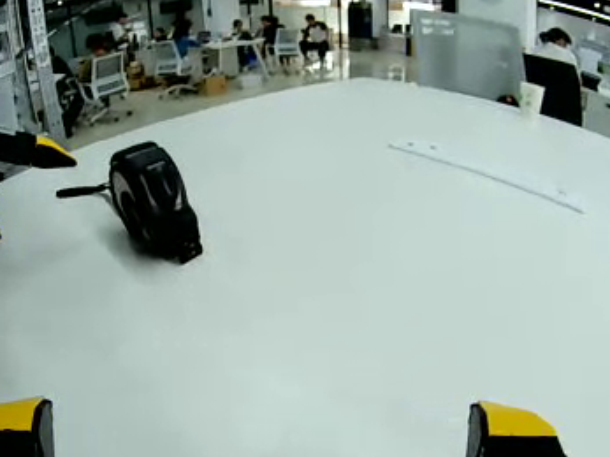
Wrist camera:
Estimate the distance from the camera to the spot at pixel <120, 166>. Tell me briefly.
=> Roughly 28.0 centimetres.
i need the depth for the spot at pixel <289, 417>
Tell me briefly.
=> About 17.4 centimetres from the camera.
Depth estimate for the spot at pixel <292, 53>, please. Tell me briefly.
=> The spot at pixel <292, 53> sits about 504.9 centimetres away.
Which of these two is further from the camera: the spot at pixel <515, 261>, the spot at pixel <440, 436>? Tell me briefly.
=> That's the spot at pixel <515, 261>.
